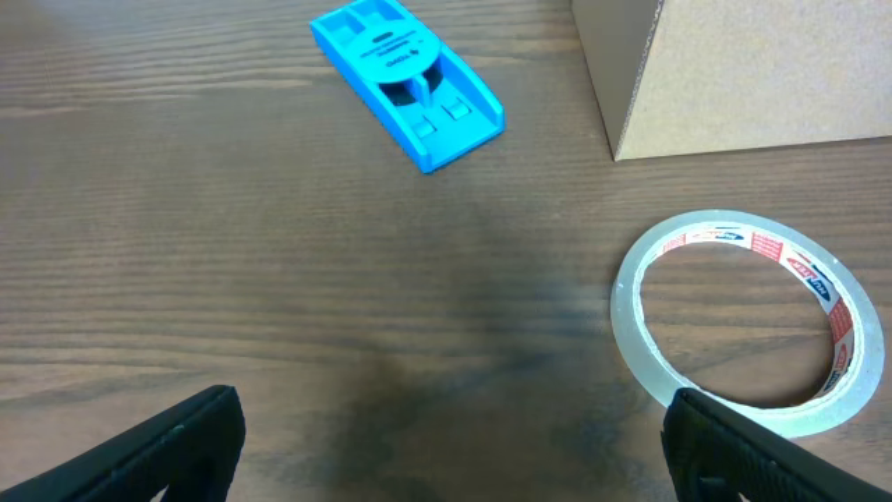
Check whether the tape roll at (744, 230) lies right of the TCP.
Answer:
yes
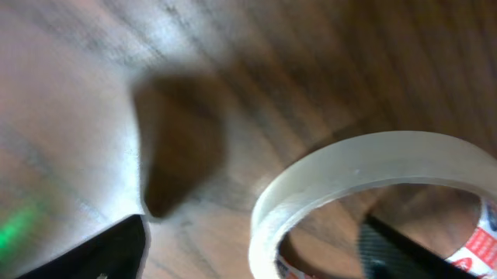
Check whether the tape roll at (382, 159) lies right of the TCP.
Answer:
yes
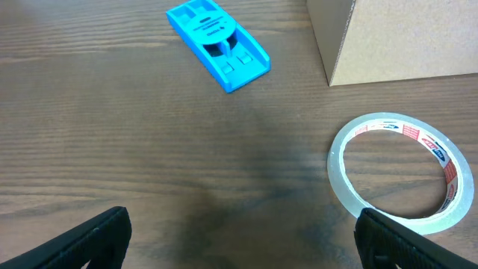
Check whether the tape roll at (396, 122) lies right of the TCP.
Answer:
yes
